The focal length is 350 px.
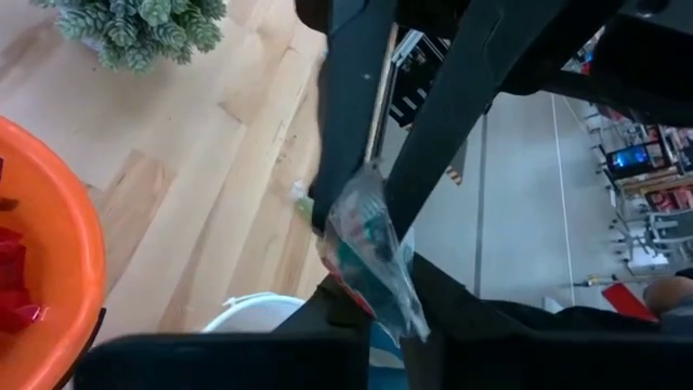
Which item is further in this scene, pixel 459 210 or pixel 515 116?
pixel 515 116

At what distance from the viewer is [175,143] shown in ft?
1.14

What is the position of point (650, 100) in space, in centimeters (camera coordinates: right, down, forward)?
(9.8, -3.2, 11.2)

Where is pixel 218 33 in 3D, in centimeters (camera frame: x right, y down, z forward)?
(-12.4, -15.6, 32.8)

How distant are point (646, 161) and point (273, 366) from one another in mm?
5604

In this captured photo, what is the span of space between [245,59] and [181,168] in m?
0.17

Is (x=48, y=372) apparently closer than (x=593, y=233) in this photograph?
Yes

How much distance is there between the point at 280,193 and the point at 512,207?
9.500ft

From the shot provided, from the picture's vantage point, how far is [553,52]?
8.9cm

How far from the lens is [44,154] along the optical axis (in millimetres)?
170

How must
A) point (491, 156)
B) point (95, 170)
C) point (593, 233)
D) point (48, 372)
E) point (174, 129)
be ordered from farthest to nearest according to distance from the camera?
point (593, 233) > point (491, 156) > point (174, 129) > point (95, 170) > point (48, 372)

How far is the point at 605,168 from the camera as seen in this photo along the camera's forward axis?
5.08 meters

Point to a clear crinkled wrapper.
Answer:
[371,248]

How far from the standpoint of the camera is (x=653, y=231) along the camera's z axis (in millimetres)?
4190

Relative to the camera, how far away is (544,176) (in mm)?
3622

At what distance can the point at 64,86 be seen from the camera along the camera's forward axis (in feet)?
0.97

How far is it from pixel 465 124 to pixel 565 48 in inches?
1.75

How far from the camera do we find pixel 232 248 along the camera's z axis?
35.9cm
